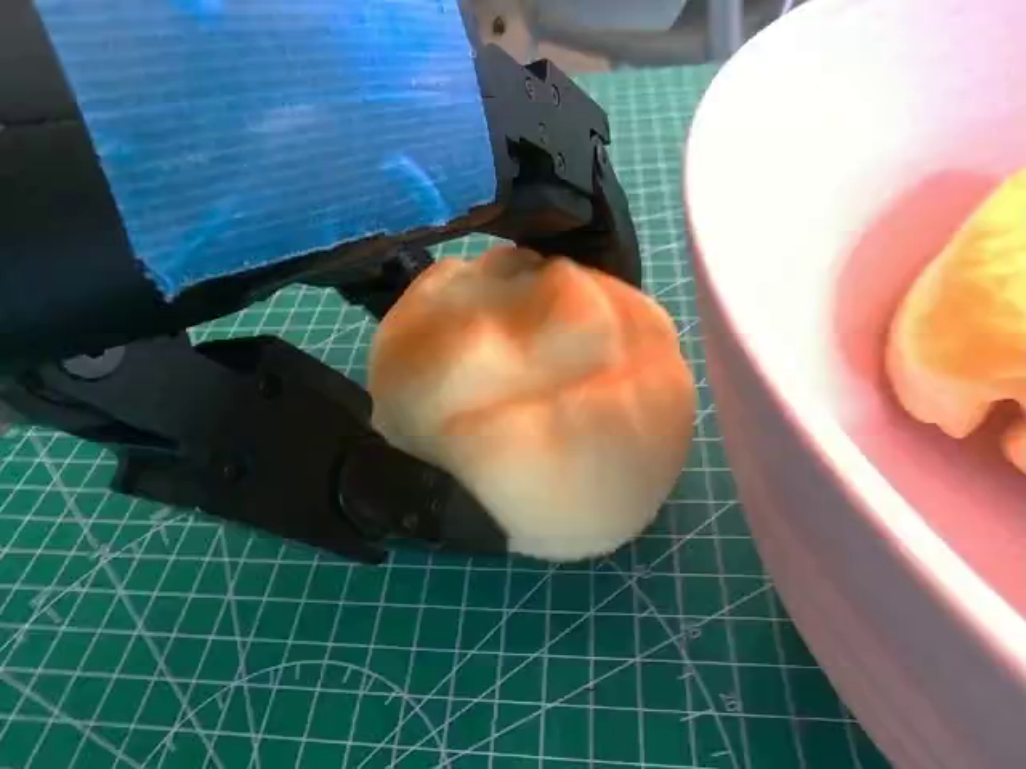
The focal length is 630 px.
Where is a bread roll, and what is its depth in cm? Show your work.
Location: (529, 372)
Opposite edges: (419, 279), (665, 499)
Apparent size = √((665 - 419)² + (499 - 279)²) = 330 px
True size ≈ 7.1 cm
Distance from the camera = focal length · true size / apparent size = 630 · 7.1 / 330 = 13.6 cm
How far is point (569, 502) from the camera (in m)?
0.126
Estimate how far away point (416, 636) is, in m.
0.142
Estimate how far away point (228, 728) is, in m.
0.133
